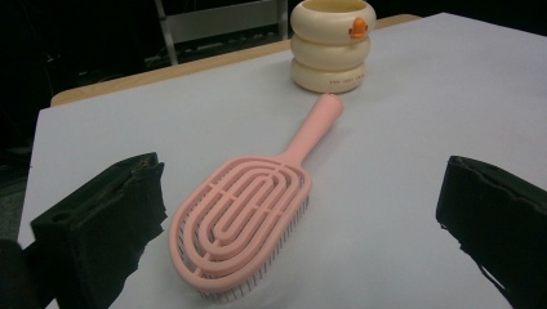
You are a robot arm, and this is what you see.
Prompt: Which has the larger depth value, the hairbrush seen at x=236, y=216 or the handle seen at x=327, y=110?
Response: the handle

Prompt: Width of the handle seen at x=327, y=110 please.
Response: 2.1 centimeters

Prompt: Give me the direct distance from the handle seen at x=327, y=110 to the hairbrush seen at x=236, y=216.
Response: 15.1 centimeters

